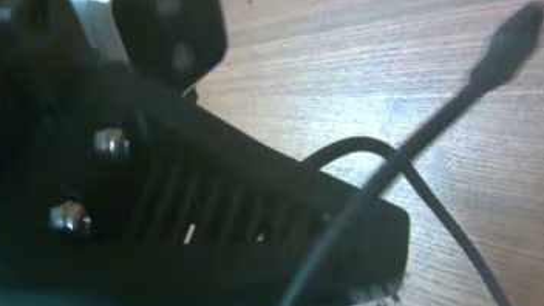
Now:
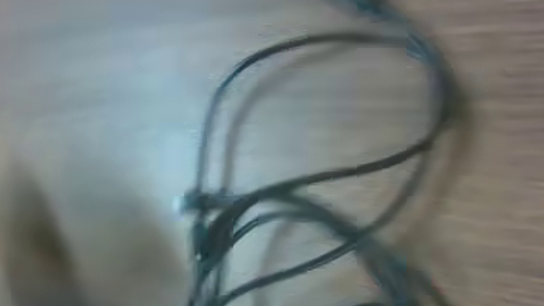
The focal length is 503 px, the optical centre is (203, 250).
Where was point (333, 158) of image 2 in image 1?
out of view
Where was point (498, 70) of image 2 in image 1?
out of view
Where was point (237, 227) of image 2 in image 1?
out of view
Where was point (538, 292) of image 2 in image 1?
out of view
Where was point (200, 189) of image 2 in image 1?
out of view
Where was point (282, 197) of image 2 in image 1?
out of view
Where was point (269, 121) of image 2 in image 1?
out of view
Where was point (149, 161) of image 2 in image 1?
out of view
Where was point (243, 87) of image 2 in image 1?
out of view
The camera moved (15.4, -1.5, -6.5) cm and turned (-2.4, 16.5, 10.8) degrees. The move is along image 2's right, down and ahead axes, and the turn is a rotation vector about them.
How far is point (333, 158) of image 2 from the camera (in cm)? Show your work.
Match in image 1: out of view, so can't triangulate
Depth ≈ 21.4 cm
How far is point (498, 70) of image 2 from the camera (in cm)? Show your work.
Match in image 1: out of view, so can't triangulate
Depth ≈ 18.1 cm
